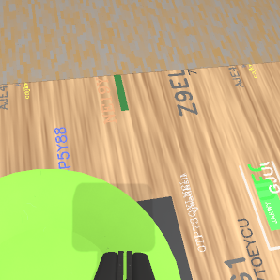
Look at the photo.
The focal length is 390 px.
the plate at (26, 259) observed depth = 27.4 centimeters
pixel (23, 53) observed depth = 132.5 centimeters
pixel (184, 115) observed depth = 35.2 centimeters
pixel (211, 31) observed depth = 151.2 centimeters
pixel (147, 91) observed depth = 35.7 centimeters
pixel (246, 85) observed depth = 37.9 centimeters
